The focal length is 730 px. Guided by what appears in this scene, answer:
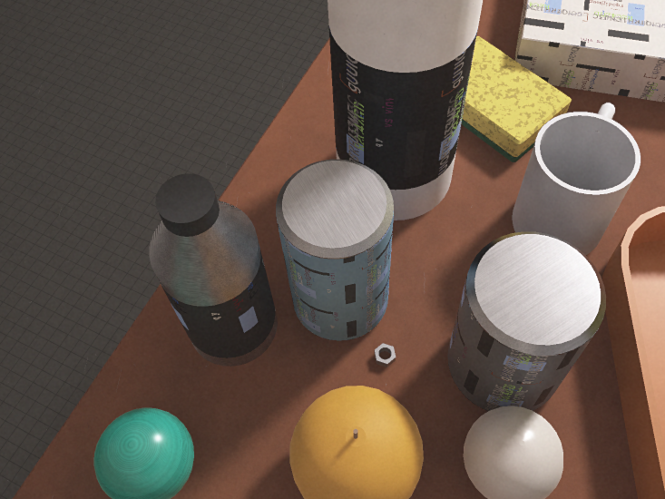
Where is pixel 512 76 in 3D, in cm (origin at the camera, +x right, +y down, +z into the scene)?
(14.2, -13.6, 57.1)

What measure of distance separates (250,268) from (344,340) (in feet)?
0.370

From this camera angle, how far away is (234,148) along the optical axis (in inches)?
59.22

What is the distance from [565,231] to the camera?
0.485m

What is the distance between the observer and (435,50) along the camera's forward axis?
39.4cm

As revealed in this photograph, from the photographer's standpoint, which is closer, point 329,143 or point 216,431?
point 216,431

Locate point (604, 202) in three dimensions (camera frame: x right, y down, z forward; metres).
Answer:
(0.171, -0.029, 0.454)

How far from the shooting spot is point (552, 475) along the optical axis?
0.400 meters

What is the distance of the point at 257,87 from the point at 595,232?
1197 mm

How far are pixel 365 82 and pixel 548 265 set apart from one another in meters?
0.147

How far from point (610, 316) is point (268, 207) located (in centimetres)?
25.5

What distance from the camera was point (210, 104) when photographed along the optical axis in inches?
61.62

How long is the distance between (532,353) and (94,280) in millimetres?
1130

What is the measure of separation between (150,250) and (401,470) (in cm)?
18.2

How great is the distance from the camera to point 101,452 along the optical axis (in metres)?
0.412

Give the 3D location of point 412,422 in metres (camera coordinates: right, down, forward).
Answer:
(0.045, 0.097, 0.411)

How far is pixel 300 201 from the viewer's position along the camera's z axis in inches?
15.91

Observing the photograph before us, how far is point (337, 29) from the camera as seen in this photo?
1.334 feet

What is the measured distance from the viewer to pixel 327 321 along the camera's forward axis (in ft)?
1.519
